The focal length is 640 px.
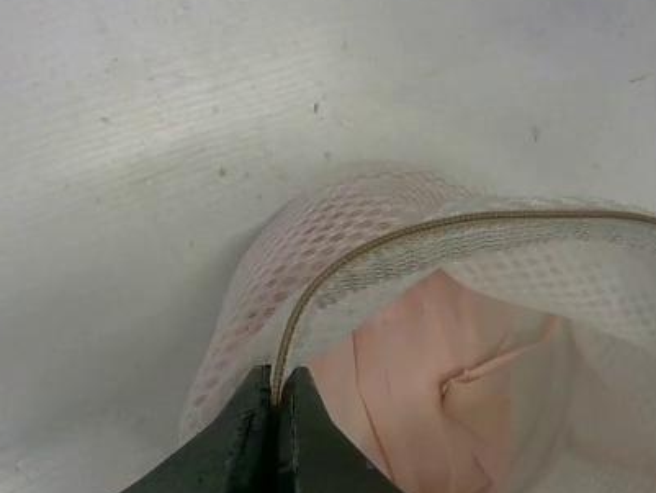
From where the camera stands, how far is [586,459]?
0.703ft

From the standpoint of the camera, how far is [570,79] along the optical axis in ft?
0.933

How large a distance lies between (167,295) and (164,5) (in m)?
0.102

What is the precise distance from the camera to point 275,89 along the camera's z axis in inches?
9.46

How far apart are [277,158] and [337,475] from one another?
17.1 centimetres

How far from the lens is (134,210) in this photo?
0.224 meters

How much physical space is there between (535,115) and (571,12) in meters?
0.050

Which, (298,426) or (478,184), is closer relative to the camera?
(298,426)

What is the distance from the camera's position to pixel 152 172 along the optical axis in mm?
226

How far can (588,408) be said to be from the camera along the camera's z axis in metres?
0.216

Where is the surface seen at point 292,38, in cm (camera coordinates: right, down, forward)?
(-1.4, -7.8, 24.2)

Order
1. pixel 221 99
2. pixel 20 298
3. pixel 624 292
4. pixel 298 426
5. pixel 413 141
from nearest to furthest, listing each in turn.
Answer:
pixel 298 426, pixel 624 292, pixel 20 298, pixel 221 99, pixel 413 141

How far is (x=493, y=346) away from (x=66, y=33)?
0.628 ft

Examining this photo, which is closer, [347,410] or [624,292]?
[624,292]

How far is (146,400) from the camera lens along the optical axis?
0.227m

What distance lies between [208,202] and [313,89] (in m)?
0.059

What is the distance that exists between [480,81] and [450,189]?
0.157ft

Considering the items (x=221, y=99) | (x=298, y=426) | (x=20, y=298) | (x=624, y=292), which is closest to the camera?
(x=298, y=426)

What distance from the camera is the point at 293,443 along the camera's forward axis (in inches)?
3.73

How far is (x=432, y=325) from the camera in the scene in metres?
0.247

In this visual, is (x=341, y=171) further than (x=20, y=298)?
Yes

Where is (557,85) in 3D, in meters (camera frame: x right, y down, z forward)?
(0.101, -0.070, 0.282)

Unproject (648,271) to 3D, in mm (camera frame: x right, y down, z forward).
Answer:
(91, 7, 181)
